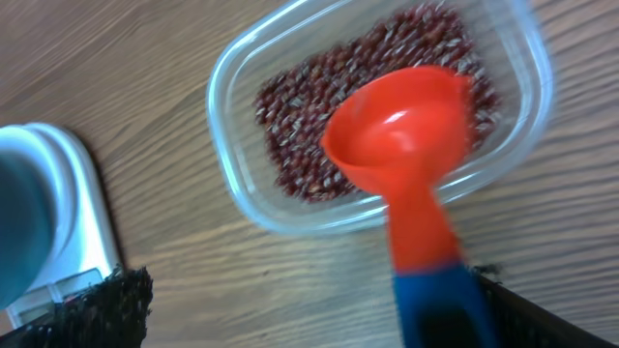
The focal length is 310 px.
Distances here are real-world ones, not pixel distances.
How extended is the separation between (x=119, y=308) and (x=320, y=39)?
16.4 cm

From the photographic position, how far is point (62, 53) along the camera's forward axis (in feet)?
1.08

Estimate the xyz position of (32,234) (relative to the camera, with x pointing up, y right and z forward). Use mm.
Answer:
(-51, -224, 254)

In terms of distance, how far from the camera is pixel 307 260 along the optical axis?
237 millimetres

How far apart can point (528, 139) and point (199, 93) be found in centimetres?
23.8

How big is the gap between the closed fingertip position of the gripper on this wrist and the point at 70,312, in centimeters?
5.8

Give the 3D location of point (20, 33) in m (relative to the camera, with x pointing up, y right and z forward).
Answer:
(0.158, -0.325, 0.354)

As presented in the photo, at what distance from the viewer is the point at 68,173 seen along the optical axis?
283 millimetres

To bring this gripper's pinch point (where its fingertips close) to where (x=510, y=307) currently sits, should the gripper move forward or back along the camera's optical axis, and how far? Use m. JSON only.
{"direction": "back", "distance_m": 0.022}

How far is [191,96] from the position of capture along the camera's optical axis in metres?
0.27

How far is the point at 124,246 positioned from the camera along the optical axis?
0.30m

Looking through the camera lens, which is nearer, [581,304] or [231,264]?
[581,304]

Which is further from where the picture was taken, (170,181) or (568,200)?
(170,181)

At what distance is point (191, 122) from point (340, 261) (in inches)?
6.74

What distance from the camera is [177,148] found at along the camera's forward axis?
0.28 meters

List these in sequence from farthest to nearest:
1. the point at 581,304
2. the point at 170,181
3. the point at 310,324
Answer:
the point at 170,181, the point at 310,324, the point at 581,304

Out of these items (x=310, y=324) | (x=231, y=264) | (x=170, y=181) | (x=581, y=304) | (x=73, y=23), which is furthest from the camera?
(x=73, y=23)

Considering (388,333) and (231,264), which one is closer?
(388,333)

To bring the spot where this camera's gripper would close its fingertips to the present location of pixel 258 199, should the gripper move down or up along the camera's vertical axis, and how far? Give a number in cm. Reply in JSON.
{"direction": "up", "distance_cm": 2.0}

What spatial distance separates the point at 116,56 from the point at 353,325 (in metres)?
0.32

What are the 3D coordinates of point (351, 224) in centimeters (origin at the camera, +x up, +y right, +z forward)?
(-2.6, 2.2, 15.7)

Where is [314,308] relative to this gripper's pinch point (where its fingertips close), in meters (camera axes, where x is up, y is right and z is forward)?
(-0.068, 0.006, 0.140)

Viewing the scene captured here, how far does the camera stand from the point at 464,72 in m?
0.17

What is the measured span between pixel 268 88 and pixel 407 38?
0.293ft

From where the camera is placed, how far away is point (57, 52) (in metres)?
0.33

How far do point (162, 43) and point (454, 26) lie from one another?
24.4cm

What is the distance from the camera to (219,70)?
173mm
